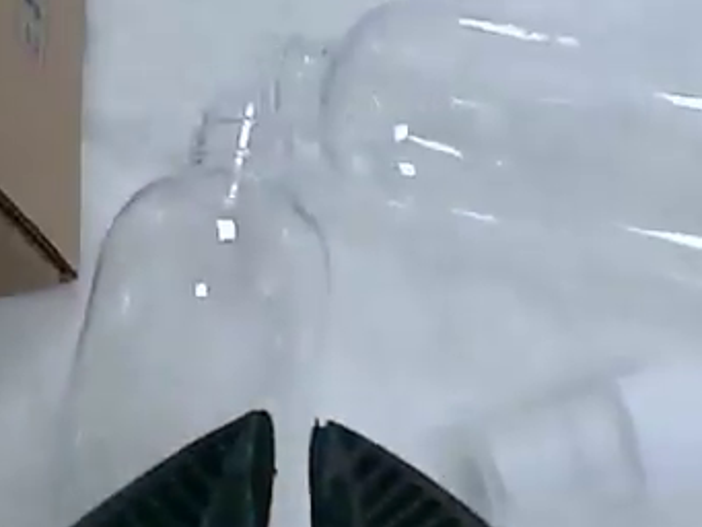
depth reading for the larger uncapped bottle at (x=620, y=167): 215 millimetres.
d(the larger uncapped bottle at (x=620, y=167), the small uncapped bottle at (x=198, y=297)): 100 millimetres.
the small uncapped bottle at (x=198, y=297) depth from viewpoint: 206 millimetres.
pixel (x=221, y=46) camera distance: 244 millimetres.
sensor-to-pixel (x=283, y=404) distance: 193 millimetres.
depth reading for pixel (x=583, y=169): 215 millimetres.
